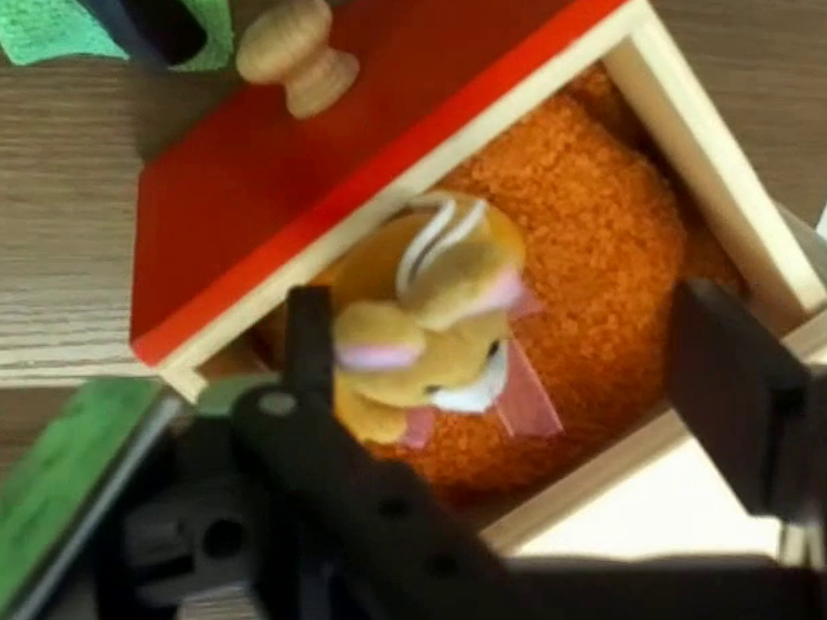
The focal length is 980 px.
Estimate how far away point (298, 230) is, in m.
0.184
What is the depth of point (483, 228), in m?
0.181
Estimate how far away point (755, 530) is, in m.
0.221
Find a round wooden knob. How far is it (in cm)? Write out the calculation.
Location: (286, 55)
Opposite edges: (269, 10), (320, 111)
Span in the image = sqrt((320 - 269)^2 + (111 - 10)^2) = 113 px
Actual span: about 2.4 cm
Depth = focal length * actual span / span in the image = 980 * 2.4 / 113 = 20.8 cm
